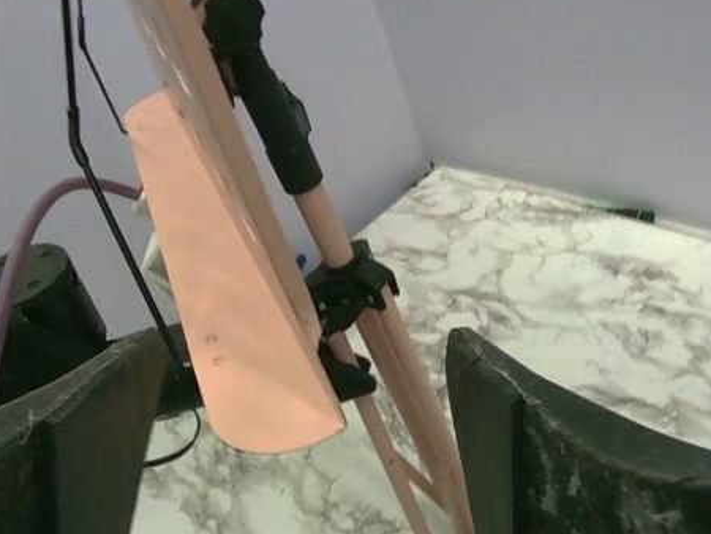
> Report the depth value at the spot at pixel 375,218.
1.045 m
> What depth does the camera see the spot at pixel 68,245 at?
0.744 m
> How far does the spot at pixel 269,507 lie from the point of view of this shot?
0.661 m
